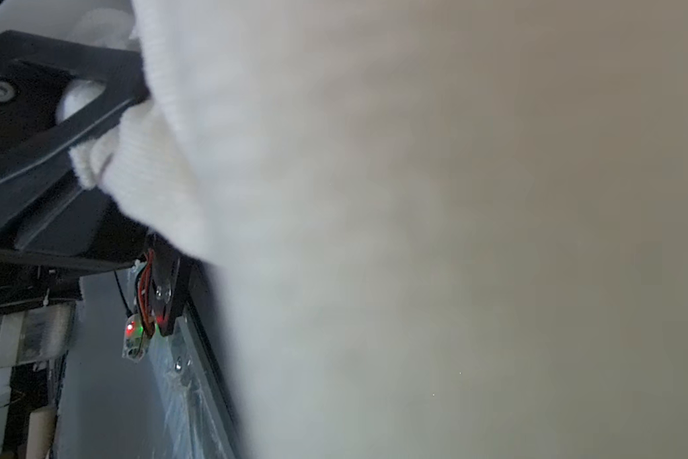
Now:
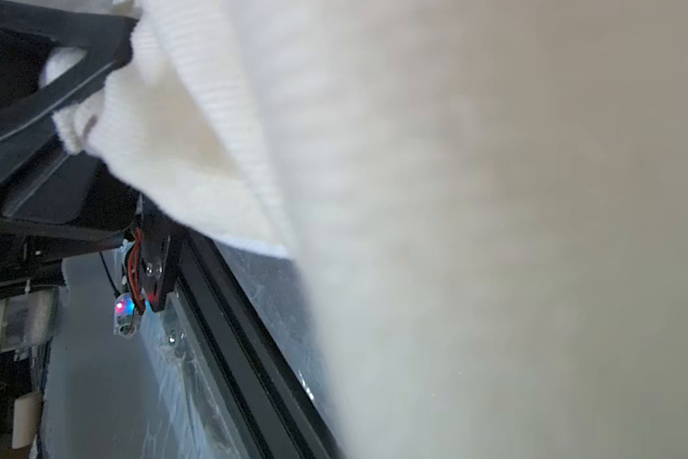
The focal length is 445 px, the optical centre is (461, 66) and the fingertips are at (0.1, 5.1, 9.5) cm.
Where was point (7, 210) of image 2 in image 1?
[19, 243]
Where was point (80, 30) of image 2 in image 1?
[98, 64]
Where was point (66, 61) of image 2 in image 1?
[84, 95]
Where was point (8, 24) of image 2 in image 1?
[29, 57]
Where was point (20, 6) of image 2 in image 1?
[41, 39]
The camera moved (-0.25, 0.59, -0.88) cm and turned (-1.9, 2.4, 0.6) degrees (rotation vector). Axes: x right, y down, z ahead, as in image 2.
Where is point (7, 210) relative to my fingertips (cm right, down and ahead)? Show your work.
Match in image 1: (19, 243)
Lens distortion: small
With the camera's turn undone = (19, 243) rotated by (1.9, -2.4, -0.6) degrees = (-12, 238)
Disparity in y = 238 - 210 = 28 px
Pixels from centre = 238 - 66 = 172 px
Depth = (focal length × move down - pixels from centre × move ahead) / disparity = (445 × 0.59 - 172 × (-0.88)) / 28 = (262.55 - (-151.36)) / 28 = 413.91 / 28 = 14.8 cm
Right of the camera ≈ -15.2 cm
Down from the camera ≈ 4.5 cm
From the fingertips = (right, down, depth) - fingertips = (-15.2, 4.5, 14.8) - (0.1, 5.1, 9.5) = (-15.3, -0.6, 5.3) cm
Would the fingertips close on that exact spot? no
